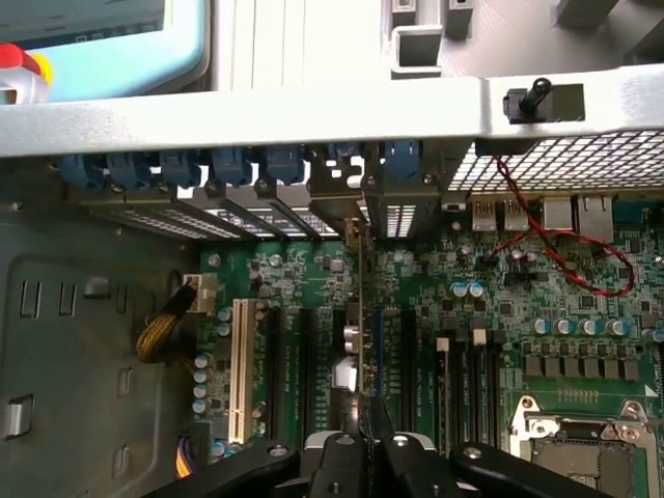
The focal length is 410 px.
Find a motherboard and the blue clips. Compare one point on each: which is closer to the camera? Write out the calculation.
Motherboard: pixel (489, 312), depth ≈ 24.3 cm
Blue clips: pixel (239, 165), depth ≈ 14.4 cm
Compare the depths: 14.4 < 24.3
Answer: blue clips
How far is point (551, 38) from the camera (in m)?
0.267
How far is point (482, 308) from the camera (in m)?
0.243
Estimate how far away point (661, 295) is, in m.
0.230
